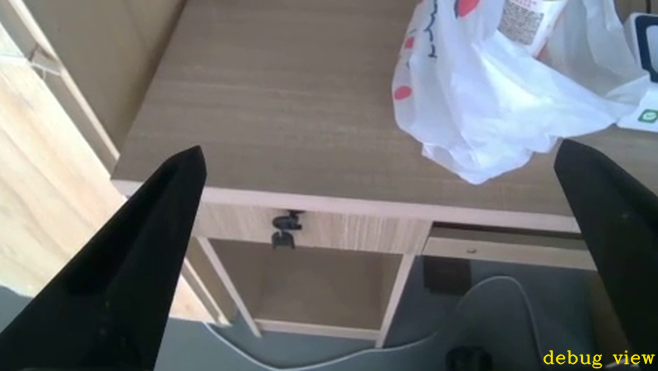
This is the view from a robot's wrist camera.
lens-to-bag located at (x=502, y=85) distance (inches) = 12
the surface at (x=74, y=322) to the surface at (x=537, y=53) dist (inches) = 18
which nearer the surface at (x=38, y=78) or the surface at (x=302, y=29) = surface at (x=38, y=78)
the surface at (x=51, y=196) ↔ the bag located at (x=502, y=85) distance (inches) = 21
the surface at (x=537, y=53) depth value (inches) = 17
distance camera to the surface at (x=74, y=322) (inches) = 3
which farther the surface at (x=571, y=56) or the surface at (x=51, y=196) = surface at (x=51, y=196)
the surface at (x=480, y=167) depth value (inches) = 14
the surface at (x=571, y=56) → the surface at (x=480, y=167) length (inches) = 8
